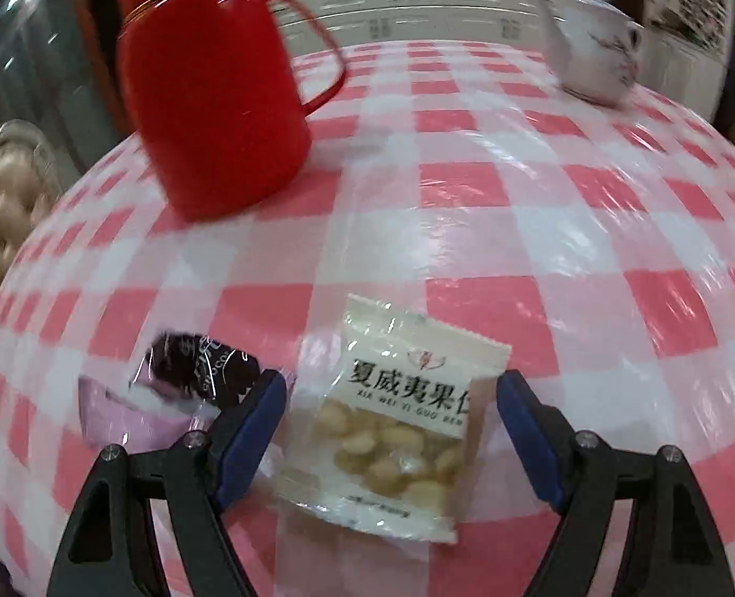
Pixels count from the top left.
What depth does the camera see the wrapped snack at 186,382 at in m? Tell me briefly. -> It's 0.121 m away.
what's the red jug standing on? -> it's standing on the checked tablecloth.
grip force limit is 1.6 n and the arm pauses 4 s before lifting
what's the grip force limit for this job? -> 1.6 n
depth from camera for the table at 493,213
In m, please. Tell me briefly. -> Looks like 0.178 m.
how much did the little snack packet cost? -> i can't tell the price from a photo.
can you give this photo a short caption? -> gripper reaching for a snack packet
